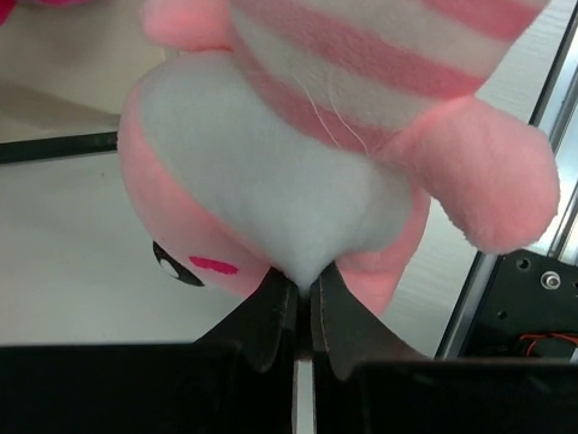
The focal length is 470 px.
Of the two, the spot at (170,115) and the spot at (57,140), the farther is the spot at (57,140).
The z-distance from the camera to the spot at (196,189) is 129 millimeters.
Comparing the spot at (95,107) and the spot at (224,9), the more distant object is the spot at (95,107).
